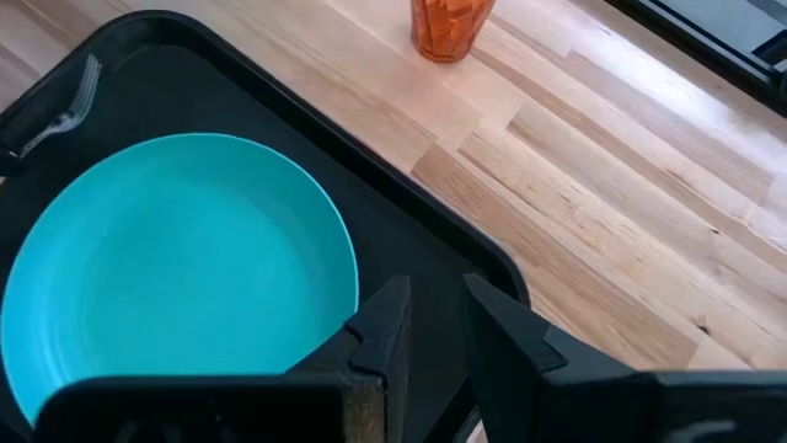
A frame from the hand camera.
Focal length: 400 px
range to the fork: 34.8 cm
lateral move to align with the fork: 30.3 cm to the left
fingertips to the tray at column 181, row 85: 36.0 cm
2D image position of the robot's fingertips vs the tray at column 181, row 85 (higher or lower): Lower
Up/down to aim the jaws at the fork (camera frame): Up
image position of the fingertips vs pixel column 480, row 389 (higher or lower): Higher
